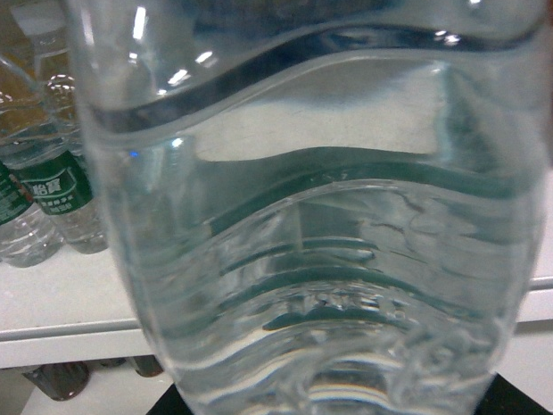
> From where the camera sits, does pixel (119, 403) lie nearer than pixel (29, 228)? (yes/no)
No.
> please estimate depth for pixel (120, 302)
Measure in m.
About 0.326 m.
> At what distance from the camera does pixel (5, 100) appear (m)?
About 0.255 m.
